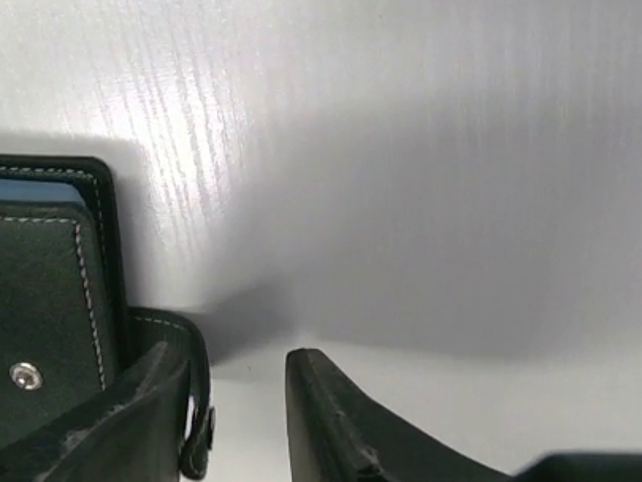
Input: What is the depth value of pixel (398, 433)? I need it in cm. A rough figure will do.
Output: 9
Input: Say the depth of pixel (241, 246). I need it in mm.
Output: 153
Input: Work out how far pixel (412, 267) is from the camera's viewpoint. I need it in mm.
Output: 152
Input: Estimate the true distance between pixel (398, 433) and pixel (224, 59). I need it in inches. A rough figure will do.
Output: 3
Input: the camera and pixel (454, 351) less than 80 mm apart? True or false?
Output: False
